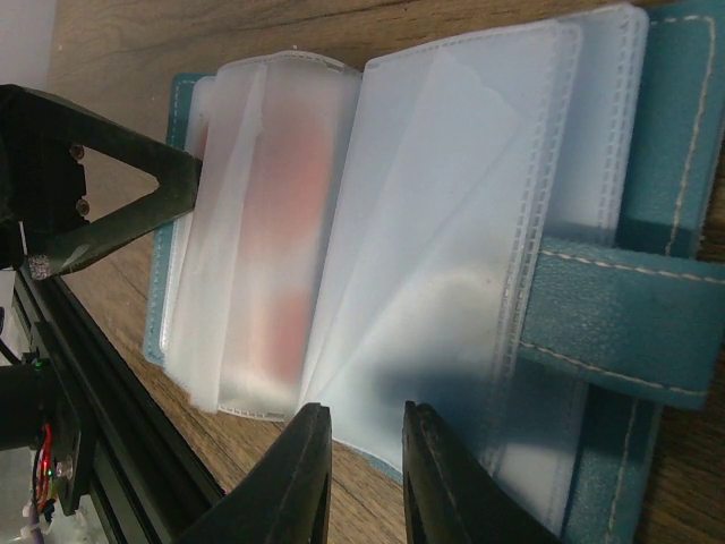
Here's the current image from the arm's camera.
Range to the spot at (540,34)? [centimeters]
Around 7.1 centimeters.
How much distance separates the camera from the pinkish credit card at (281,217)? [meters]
Looks like 0.122 meters.
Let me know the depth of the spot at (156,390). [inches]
Looks like 8.8 inches.
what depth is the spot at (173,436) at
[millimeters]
212 millimeters or so.
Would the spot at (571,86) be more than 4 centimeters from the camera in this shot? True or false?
true
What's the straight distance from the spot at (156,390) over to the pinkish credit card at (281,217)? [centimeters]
Around 15.2 centimeters, point to point.
